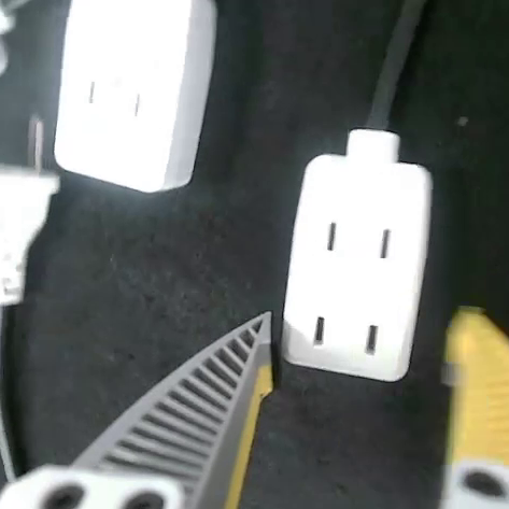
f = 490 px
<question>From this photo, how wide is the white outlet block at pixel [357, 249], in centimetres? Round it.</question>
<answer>3 centimetres</answer>
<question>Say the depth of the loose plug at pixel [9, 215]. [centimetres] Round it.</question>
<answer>13 centimetres</answer>
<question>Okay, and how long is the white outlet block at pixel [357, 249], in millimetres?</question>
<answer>58 millimetres</answer>
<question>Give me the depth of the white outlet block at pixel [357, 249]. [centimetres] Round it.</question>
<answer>11 centimetres</answer>
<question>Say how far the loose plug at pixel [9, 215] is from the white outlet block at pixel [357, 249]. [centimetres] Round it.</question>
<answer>9 centimetres</answer>
